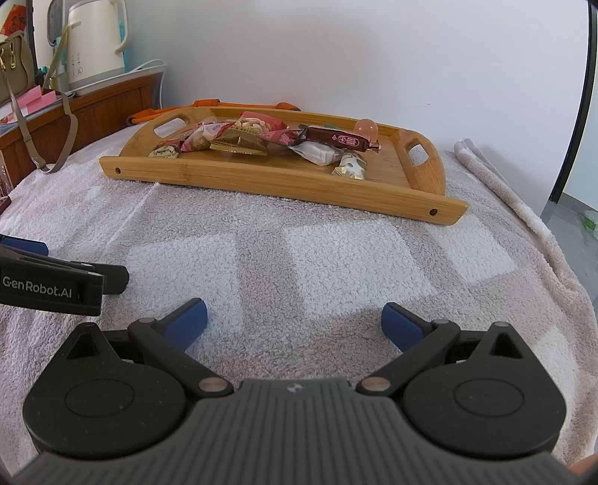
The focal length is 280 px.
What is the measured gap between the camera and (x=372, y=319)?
0.154 meters

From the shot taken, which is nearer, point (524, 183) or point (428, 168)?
point (428, 168)

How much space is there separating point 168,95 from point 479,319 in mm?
906

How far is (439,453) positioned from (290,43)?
2.191ft

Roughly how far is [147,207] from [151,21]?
788mm

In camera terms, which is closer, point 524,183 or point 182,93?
point 524,183

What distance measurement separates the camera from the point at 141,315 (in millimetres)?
148

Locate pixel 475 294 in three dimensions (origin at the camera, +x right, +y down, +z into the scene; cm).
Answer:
(13.2, 4.1, 17.2)

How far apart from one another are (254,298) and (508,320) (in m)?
0.181

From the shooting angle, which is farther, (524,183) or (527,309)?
(524,183)

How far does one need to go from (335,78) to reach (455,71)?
0.252 meters

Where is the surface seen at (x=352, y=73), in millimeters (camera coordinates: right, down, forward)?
(117, -344, 500)

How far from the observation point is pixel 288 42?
1.664 ft

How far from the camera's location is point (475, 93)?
41.0 cm

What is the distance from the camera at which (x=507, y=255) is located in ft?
0.692

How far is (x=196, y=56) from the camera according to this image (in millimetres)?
605

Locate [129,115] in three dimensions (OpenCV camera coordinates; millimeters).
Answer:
(-434, -324, 587)

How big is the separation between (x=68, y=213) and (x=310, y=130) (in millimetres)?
278

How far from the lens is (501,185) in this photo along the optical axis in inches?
12.19

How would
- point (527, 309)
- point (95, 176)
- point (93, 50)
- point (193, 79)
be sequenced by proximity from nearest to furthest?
point (527, 309) < point (95, 176) < point (93, 50) < point (193, 79)

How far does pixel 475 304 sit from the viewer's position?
0.543 feet

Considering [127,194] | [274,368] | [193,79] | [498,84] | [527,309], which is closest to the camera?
[274,368]

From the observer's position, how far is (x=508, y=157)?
0.439 meters
